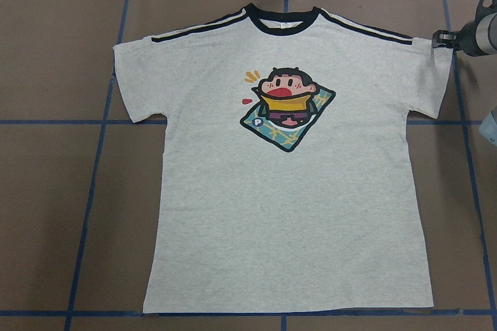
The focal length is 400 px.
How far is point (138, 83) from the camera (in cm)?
92.6
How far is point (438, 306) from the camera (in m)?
0.763
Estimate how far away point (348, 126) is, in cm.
89.1
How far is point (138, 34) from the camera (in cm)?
97.1
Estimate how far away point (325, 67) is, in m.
0.946
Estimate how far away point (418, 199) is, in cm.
83.1
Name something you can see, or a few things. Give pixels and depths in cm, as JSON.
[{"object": "grey cartoon print t-shirt", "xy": [287, 181], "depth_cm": 84.5}]
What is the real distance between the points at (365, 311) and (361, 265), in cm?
8.4
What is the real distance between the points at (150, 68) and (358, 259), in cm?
63.6
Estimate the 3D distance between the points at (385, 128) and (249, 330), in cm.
50.1
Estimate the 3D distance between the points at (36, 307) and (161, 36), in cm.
64.0
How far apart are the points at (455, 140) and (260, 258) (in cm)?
49.4
